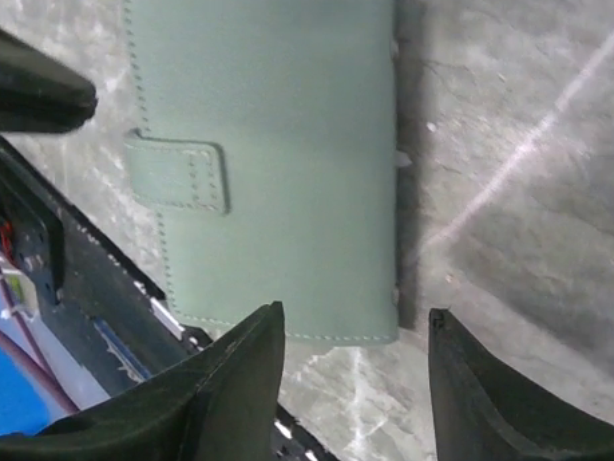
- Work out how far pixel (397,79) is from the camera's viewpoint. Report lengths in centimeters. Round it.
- Seen from the camera, pixel (397,79) lies at a depth of 16 centimeters.
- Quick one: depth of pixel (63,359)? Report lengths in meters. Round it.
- Pixel (63,359) appears at a camera distance of 0.47 meters.
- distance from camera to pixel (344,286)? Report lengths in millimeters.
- Pixel (344,286) has a depth from the camera of 175 millimeters.
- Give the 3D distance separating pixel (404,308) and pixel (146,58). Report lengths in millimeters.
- Going straight from pixel (404,308) to pixel (146,58) covers 106 millimeters.
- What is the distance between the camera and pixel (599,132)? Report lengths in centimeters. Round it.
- Pixel (599,132) is at a depth of 12 centimeters.
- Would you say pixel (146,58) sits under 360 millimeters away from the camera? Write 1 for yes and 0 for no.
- 1
